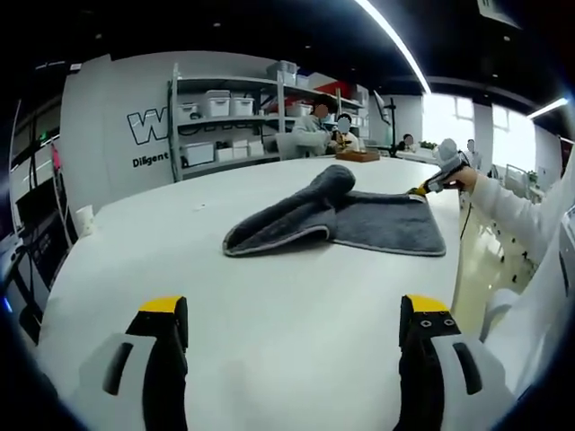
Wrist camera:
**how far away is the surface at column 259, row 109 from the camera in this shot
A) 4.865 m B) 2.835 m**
B)

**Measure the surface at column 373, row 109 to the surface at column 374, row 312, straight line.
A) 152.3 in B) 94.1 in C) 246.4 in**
C)

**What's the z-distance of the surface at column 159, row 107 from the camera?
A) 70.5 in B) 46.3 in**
A)

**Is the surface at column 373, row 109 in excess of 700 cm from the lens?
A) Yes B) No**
B)

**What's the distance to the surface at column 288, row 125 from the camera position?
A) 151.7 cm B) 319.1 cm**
B)

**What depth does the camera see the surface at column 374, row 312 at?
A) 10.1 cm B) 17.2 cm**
B)

